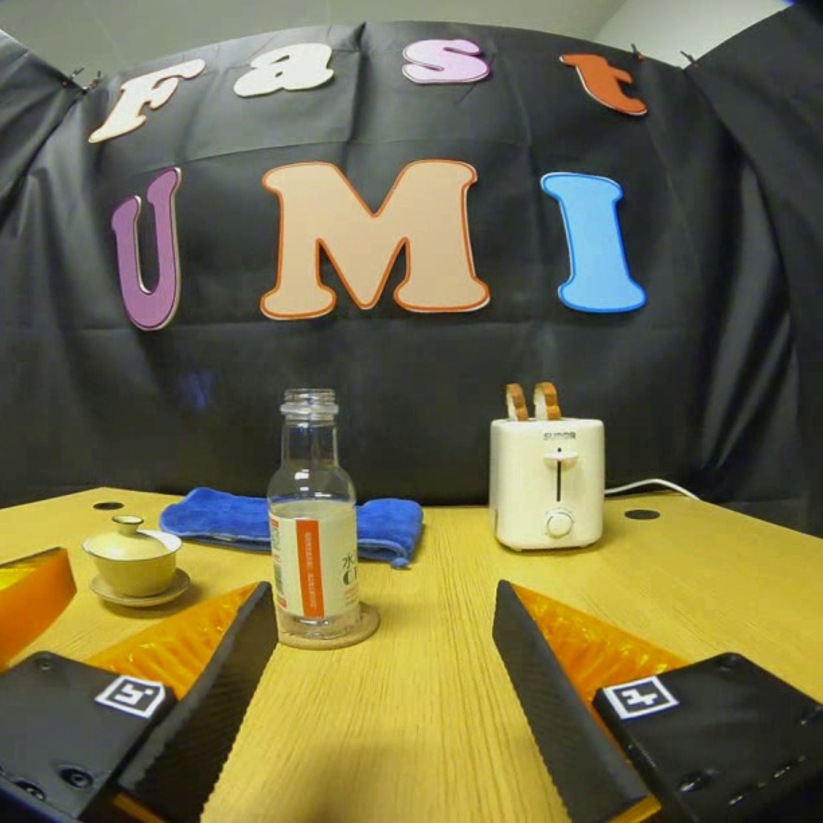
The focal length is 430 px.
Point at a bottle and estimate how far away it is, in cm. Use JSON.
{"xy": [314, 522], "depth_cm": 27.9}
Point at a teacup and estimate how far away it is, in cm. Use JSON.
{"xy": [133, 560], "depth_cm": 28.8}
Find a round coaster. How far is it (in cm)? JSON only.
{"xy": [366, 628], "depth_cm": 30.3}
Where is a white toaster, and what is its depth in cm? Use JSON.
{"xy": [549, 482], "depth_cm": 47.8}
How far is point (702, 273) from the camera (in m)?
0.67
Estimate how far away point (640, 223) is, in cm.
67.5
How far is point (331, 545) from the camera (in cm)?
28.3
